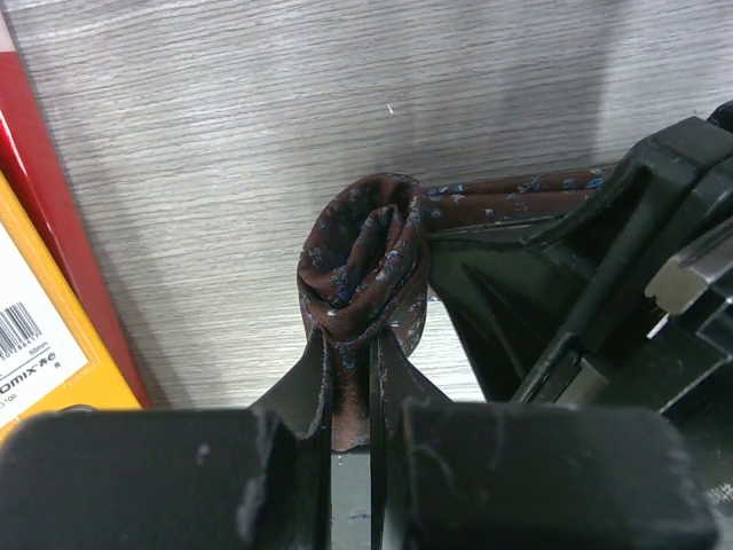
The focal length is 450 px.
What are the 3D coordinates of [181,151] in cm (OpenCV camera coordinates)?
(-8.3, -5.6, 19.9)

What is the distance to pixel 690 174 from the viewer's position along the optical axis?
79 millimetres

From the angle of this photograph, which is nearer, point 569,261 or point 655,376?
point 655,376

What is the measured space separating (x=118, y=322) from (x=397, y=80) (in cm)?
19.4

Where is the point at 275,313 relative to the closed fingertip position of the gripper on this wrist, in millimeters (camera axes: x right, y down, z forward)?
(-45, 1, 88)

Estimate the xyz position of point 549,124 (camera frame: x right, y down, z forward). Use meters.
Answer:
(0.074, -0.062, 0.181)

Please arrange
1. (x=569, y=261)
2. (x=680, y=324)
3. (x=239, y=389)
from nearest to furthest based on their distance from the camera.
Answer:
(x=680, y=324) → (x=569, y=261) → (x=239, y=389)

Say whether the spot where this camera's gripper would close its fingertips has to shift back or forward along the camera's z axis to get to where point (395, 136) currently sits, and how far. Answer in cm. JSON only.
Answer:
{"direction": "forward", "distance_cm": 4.0}

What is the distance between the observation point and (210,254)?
22.3 cm

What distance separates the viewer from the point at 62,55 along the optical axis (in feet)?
0.603

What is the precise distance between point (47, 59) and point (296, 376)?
185 mm

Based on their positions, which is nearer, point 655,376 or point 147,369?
point 655,376

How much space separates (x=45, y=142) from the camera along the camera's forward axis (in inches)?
7.78

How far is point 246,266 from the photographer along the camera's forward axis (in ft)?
0.738

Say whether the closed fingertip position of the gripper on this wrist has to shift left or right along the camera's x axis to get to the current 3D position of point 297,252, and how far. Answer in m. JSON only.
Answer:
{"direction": "left", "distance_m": 0.031}

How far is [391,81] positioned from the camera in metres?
0.179

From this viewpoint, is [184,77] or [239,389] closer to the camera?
[184,77]

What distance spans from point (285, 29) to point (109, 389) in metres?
0.179

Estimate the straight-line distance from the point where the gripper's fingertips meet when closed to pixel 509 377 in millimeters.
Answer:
54

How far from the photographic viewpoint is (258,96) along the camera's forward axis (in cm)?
18.6

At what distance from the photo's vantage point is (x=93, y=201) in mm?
214

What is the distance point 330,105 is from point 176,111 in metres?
0.067

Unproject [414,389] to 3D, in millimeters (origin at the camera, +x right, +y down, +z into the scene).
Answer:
(9, 22, 89)

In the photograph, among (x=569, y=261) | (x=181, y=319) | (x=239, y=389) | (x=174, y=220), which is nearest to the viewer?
(x=569, y=261)

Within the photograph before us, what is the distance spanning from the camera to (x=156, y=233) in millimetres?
220

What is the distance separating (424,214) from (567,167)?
7.4 centimetres

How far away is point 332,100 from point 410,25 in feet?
0.134
